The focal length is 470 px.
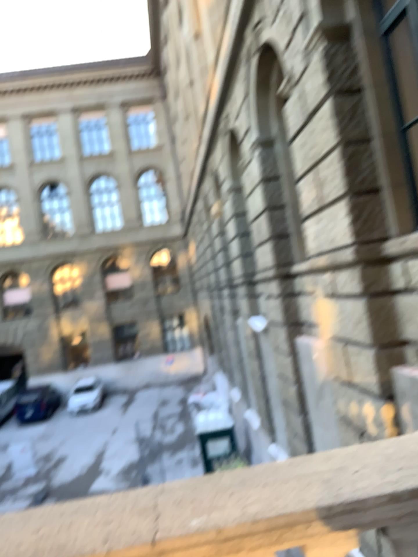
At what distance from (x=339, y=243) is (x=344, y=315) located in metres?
0.75

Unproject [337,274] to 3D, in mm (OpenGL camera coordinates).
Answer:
(1347, -18, -4891)

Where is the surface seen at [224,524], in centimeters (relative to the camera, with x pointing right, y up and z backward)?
(4, -58, -108)

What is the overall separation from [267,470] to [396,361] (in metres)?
3.66

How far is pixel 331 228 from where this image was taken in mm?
4957

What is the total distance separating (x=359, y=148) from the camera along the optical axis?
15.6ft

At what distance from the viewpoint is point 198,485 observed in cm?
134

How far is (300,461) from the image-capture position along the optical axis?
1371 millimetres

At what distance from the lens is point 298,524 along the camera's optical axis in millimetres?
1143

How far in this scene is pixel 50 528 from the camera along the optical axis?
118 centimetres

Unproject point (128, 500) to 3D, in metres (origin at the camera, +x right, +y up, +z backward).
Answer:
(-0.22, -0.64, -1.33)

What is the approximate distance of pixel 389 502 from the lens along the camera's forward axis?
1204mm

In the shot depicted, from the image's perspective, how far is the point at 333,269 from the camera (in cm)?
496

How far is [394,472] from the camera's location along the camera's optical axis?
1.20 metres
